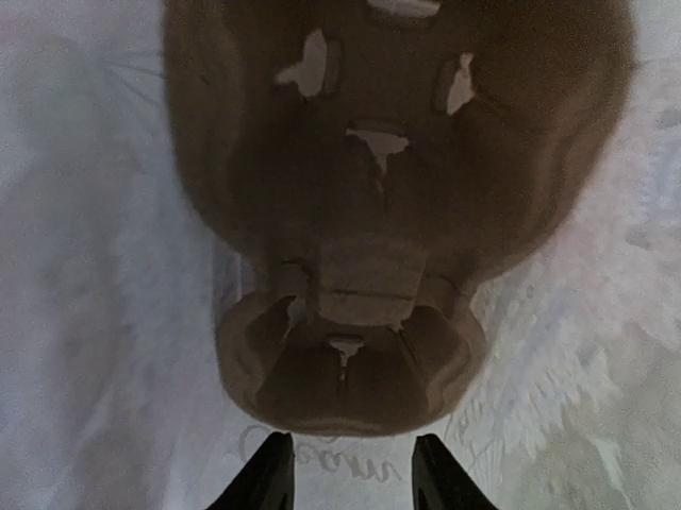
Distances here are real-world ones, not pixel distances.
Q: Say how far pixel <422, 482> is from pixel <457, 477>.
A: Just about 1.7 cm.
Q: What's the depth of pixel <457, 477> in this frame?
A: I'd estimate 6.7 cm.
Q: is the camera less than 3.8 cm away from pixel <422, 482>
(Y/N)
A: N.
